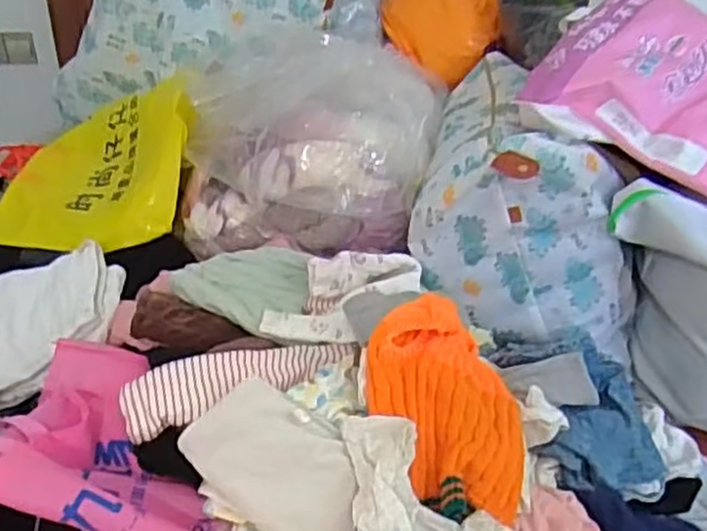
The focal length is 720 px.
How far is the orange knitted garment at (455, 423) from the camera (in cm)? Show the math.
Edge pixels: (389, 311), (512, 526)
Physical size ≈ 29.2 cm
Size in pixels = √((512 − 389)² + (526 − 311)²) = 248 px
Depth = focal length × physical size / size in pixels = 720 × 29.2 / 248 = 84.8 cm
